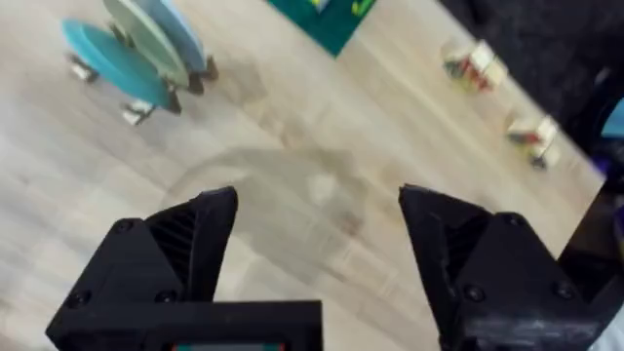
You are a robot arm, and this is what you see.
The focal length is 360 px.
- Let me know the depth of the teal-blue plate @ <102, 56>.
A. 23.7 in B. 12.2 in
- B.
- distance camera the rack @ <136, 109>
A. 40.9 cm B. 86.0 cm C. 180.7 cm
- A.
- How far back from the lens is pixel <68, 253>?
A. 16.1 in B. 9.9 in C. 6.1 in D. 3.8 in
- A.
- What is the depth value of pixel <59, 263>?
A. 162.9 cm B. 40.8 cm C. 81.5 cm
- B.
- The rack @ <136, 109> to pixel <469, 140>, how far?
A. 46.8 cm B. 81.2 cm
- A.
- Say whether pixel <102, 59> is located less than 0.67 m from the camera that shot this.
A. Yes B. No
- A.
